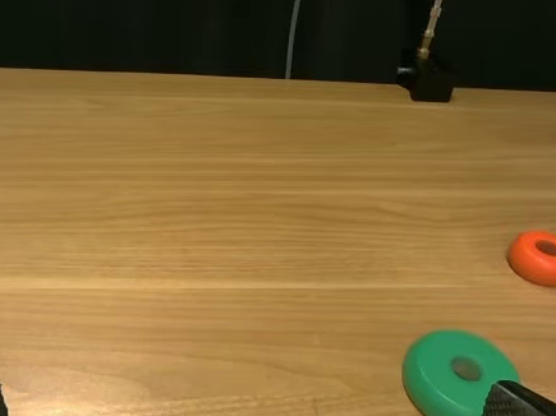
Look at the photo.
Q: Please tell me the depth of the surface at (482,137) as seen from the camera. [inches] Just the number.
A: 21.0
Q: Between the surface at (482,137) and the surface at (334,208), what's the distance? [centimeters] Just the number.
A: 22.7
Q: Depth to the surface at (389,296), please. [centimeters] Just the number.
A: 32.1
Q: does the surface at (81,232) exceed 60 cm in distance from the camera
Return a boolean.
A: False
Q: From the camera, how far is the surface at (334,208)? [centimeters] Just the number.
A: 39.5
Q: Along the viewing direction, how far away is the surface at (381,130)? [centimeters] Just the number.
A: 52.0
